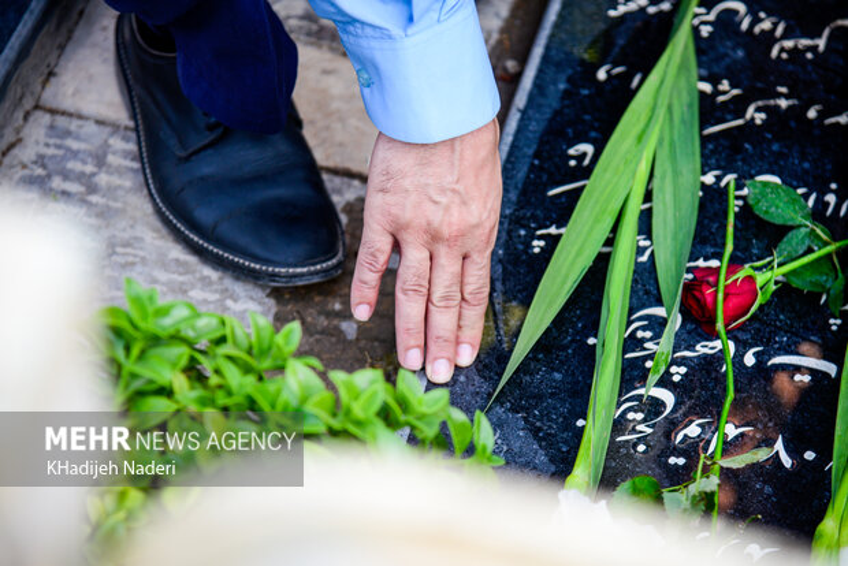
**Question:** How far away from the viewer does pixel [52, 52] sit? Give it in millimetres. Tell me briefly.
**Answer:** Pixel [52, 52] is at a depth of 927 millimetres.

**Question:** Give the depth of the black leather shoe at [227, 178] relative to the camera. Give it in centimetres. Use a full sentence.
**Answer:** From the viewpoint of this photo, the black leather shoe at [227, 178] is 83.7 centimetres away.

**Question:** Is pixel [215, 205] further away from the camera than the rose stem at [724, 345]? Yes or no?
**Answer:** yes

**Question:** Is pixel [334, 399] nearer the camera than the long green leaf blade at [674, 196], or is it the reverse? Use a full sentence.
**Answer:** Of pixel [334, 399] and the long green leaf blade at [674, 196], nearest the camera position is pixel [334, 399].

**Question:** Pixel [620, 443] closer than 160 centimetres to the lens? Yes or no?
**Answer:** yes

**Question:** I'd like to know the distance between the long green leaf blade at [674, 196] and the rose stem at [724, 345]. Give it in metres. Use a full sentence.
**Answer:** Between the long green leaf blade at [674, 196] and the rose stem at [724, 345], the distance is 0.127 metres.

